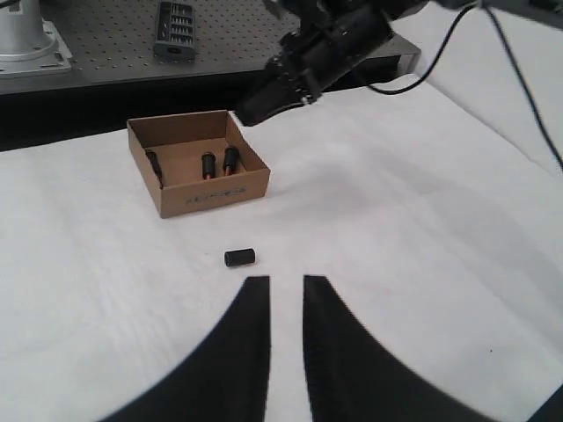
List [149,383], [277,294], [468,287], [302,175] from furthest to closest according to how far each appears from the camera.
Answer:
[302,175]
[468,287]
[277,294]
[149,383]

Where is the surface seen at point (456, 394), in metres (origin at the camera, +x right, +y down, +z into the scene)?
(0.182, 0.211, 0.458)

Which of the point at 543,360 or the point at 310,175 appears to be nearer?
the point at 543,360

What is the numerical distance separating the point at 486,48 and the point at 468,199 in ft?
1.045

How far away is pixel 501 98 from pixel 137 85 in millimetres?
661

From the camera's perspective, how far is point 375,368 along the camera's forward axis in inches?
2.87

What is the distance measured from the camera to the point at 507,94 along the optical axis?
82.5cm

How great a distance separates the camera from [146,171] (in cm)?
56.4

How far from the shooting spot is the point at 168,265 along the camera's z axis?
500mm

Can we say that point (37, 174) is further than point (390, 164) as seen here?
No

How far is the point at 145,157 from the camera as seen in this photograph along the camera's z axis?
1.818ft

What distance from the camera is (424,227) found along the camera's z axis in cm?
64.1

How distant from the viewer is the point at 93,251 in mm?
494

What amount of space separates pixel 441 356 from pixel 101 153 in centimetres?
50.6

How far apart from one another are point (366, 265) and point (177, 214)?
252 millimetres

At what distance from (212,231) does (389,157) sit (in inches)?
14.19

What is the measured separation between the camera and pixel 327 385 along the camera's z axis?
7.6cm

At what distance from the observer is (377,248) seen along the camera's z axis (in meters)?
0.591

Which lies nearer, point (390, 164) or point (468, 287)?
point (468, 287)

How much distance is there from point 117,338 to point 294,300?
19.1 cm

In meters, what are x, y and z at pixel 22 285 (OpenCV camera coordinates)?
(-0.264, 0.095, 0.447)

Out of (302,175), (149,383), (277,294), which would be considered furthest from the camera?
(302,175)

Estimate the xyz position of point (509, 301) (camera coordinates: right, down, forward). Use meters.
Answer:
(0.294, 0.142, 0.566)
